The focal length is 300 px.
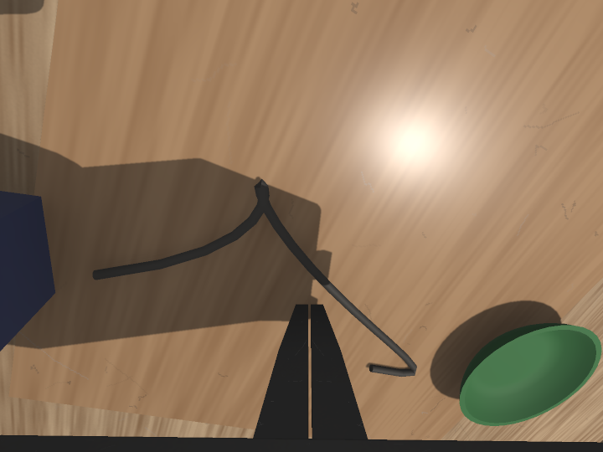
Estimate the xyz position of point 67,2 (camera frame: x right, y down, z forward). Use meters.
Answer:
(-0.064, -0.061, 0.082)

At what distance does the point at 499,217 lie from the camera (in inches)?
5.23

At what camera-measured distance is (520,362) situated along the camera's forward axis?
176 mm

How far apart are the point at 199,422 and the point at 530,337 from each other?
192 millimetres

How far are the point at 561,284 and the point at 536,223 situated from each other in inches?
1.87

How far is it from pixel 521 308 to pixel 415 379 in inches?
2.79

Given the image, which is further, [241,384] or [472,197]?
[241,384]

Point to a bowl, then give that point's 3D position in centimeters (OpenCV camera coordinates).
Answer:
(528, 372), at (13.9, 9.0, 18.2)

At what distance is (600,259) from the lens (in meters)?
0.153

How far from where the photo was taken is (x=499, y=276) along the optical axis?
149 mm

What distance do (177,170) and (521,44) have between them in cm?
12.7

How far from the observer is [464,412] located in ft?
0.553

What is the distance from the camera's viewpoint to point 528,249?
14.4 centimetres

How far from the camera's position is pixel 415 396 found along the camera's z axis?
0.604 feet

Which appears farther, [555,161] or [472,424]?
[472,424]

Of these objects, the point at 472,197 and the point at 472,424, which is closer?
the point at 472,197

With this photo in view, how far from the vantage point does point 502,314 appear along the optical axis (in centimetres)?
16.2

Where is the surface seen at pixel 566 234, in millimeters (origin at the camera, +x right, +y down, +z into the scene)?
(127, 4, 143)
